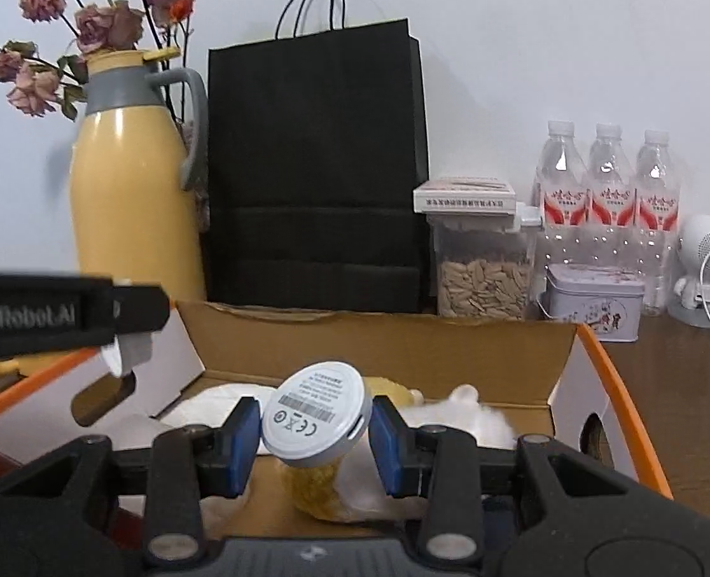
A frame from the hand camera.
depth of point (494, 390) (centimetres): 33.7
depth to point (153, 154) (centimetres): 42.2
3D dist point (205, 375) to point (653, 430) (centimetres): 37.0
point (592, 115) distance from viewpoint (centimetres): 50.8
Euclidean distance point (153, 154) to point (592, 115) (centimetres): 50.9
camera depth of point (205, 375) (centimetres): 39.2
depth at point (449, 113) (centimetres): 55.8
